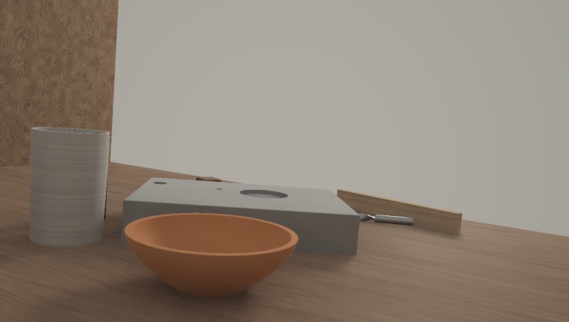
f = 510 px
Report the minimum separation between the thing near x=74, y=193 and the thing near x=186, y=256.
Roughly 7.8 centimetres.

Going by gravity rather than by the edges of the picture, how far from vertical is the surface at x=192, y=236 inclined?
Roughly 40°.

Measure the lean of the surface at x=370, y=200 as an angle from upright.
Roughly 0°.

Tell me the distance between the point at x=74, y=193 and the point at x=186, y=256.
Roughly 17.4 centimetres.

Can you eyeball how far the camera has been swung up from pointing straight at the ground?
Roughly 85°.

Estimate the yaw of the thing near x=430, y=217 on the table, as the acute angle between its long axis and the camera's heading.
Roughly 48°.

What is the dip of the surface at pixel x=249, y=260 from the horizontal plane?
Roughly 74°.

